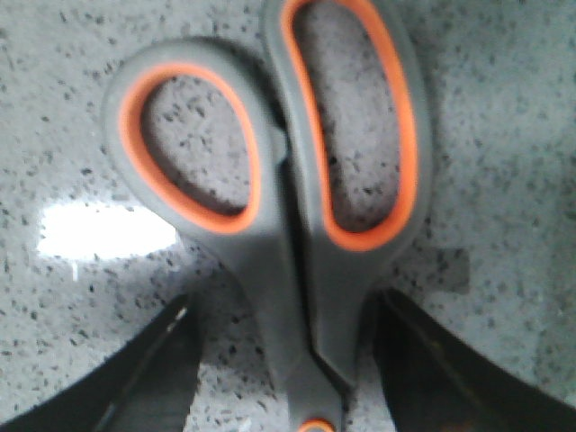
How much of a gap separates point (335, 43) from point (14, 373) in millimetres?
128

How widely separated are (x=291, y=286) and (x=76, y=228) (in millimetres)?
60

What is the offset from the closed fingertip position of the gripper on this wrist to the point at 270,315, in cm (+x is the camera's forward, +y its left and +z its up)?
(-0.2, 0.6, 0.3)

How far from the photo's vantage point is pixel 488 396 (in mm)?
70

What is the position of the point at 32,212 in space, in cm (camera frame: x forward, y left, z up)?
(12.0, 7.0, -0.2)

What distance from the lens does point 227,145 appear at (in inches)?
4.58

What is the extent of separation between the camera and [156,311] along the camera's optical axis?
12.5cm

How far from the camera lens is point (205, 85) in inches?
4.48

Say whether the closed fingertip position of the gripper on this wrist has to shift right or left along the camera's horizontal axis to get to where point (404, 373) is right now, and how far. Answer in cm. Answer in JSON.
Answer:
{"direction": "right", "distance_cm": 2.4}

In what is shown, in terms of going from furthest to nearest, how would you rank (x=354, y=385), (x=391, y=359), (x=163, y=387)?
(x=354, y=385)
(x=391, y=359)
(x=163, y=387)

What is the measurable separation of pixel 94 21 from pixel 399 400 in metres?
0.118

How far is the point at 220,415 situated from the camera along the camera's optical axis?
0.131 meters

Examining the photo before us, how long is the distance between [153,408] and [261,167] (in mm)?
57

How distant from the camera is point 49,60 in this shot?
113 millimetres

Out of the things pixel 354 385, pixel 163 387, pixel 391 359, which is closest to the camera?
pixel 163 387

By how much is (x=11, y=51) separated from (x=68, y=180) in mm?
35

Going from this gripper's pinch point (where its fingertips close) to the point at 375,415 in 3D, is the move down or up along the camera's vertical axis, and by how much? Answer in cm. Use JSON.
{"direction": "down", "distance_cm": 3.0}

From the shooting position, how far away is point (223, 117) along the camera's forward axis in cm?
11.5

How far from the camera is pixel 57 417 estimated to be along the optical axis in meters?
0.065

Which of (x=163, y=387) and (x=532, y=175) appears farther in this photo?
(x=532, y=175)

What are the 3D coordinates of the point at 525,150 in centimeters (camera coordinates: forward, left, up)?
(12.0, -6.3, 1.5)

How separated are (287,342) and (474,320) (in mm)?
55

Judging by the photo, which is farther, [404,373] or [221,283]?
[221,283]

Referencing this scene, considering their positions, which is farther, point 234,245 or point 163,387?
point 234,245

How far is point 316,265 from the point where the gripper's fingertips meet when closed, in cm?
1.8

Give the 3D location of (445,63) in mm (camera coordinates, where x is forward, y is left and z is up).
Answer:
(115, -40, 37)

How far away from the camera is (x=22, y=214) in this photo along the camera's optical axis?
0.120 metres
